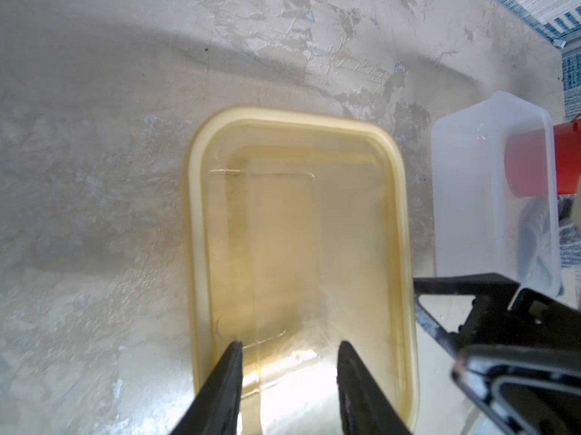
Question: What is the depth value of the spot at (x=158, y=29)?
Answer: ~14.6 centimeters

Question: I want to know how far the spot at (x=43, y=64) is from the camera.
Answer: ~12.2 centimeters

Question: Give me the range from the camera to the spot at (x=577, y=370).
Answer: ~9.8 centimeters

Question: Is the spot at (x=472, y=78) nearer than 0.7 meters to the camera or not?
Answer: Yes

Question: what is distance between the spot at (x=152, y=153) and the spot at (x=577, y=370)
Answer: ~21.4 centimeters

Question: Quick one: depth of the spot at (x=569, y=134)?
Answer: ~31.4 centimeters

